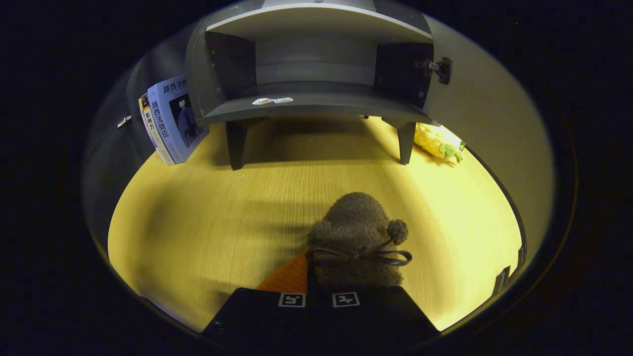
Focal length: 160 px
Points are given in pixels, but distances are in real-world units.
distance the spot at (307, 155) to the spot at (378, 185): 13.7 cm
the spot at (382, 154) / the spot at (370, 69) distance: 32.3 cm
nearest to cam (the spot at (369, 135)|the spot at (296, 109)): the spot at (296, 109)
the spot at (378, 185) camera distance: 24.6 cm
